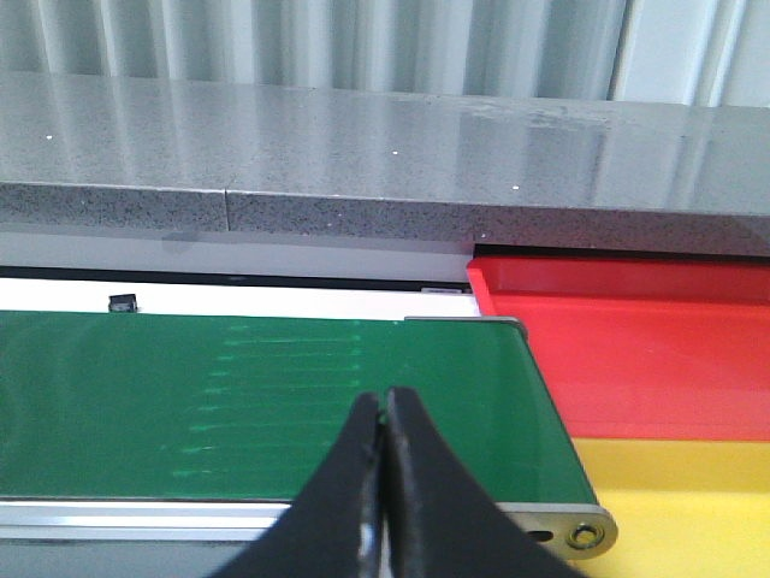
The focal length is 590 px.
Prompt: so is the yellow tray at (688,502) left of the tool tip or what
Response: no

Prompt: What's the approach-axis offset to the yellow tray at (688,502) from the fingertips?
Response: ~17.6 cm

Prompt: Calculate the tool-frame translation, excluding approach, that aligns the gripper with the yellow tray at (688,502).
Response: right 17.0 cm / down 16.9 cm

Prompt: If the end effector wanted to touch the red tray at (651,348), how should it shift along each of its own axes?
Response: right 21.5 cm / down 15.6 cm / forward 33.9 cm

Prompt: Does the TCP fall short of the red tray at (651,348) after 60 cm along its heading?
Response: no

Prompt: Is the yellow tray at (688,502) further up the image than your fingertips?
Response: no

